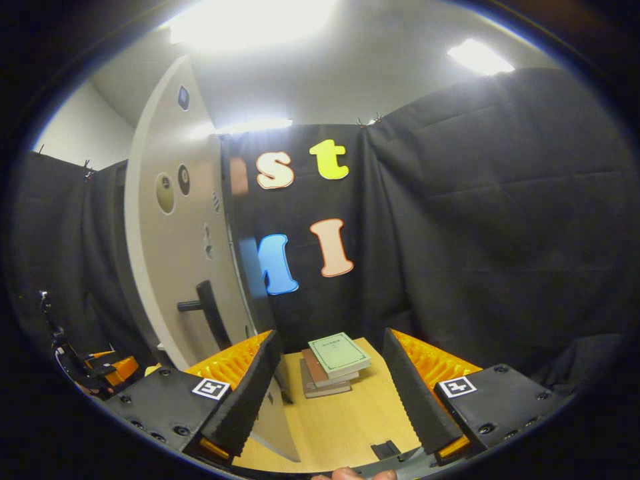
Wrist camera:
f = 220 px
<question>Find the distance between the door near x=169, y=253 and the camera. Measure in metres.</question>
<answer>0.156 m</answer>
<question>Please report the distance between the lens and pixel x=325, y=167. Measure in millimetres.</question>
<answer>1116 mm</answer>
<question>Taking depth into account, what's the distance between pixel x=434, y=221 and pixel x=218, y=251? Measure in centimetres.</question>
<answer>86.4 cm</answer>
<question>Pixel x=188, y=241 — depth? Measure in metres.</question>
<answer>0.212 m</answer>
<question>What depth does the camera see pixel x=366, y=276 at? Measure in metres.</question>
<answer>1.077 m</answer>
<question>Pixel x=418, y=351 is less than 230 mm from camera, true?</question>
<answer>yes</answer>
